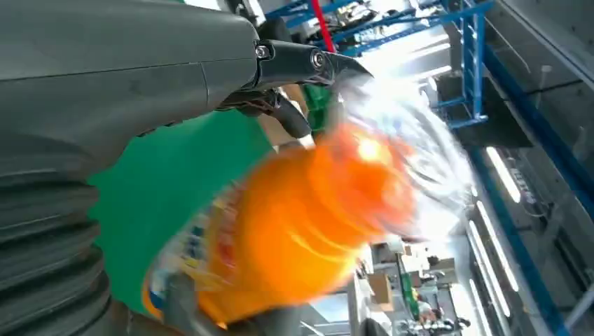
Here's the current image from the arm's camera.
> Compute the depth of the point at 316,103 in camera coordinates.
Approx. 110.0 in.
